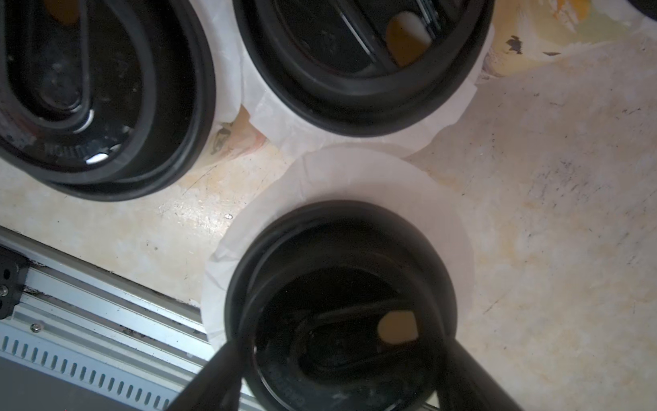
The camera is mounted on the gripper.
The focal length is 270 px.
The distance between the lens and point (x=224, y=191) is 11 in.
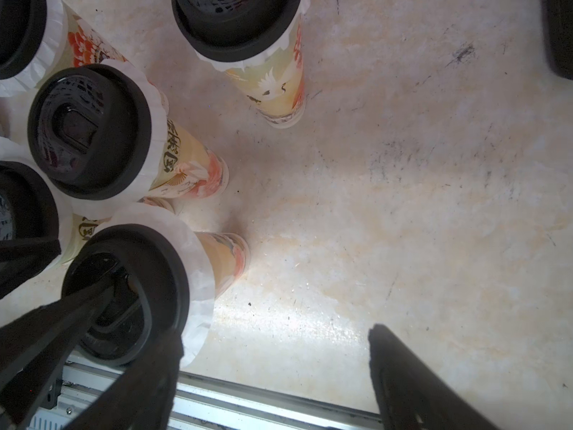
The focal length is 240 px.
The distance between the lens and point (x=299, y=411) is 12 in.
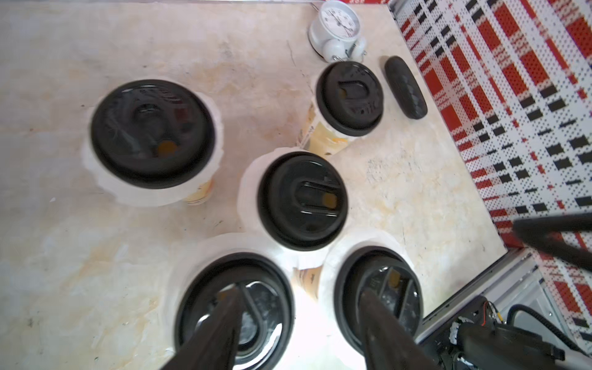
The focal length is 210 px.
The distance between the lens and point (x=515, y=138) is 20 in.
